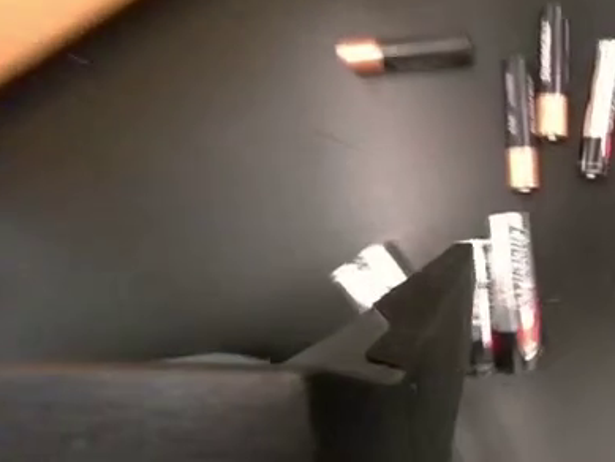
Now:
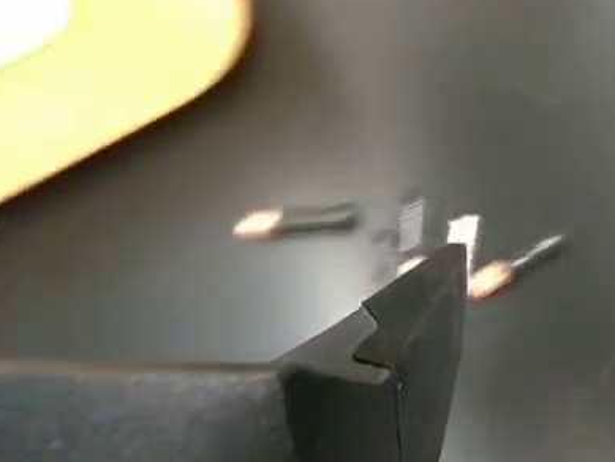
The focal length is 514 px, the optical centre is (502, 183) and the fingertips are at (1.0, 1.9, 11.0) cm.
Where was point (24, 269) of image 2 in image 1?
[110, 117]
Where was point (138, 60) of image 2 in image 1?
out of view
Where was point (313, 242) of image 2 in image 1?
[428, 78]
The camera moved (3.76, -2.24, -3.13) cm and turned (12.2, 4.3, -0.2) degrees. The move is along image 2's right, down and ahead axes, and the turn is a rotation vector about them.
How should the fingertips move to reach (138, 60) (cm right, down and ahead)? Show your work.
Same point in image 1: out of view, so can't triangulate
Estimated depth ≈ 18.5 cm
Right of the camera ≈ -13.3 cm
Down from the camera ≈ -4.5 cm
From the fingertips = (right, down, depth) - fingertips = (-13.3, -4.5, 18.5) - (1.0, 1.9, 11.0) = (-14.3, -6.4, 7.5) cm
Is that point where the fingertips would close? no
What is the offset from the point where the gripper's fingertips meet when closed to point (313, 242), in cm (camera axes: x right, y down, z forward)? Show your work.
Same point in image 1: (428, 78)
Lens distortion: small
With the camera's turn undone = (428, 78) rotated by (-12.2, -4.3, 0.2) degrees = (390, 188)
Shift in x = 390 - 313 = 77 px
Pixels from centre = 390 - 502 = -112 px
Depth = (focal length * move right - pixels from centre * move ahead) / shift = (514 * 3.76 - (-112) * (-3.13)) / 77 = (1932.64 - 350.56) / 77 = 1582.08 / 77 = 20.5 cm
Right of the camera = (x - centre x) * depth / focal length = (313 - 502) * 20.5 / 514 = -7.5 cm
Down from the camera = (y - centre y) * depth / focal length = (242 - 183) * 20.5 / 514 = 2.4 cm
From the fingertips = (right, down, depth) - fingertips = (-7.5, 2.4, 20.5) - (1.0, 1.9, 11.0) = (-8.5, 0.5, 9.5) cm
Is that point where the fingertips would close? no
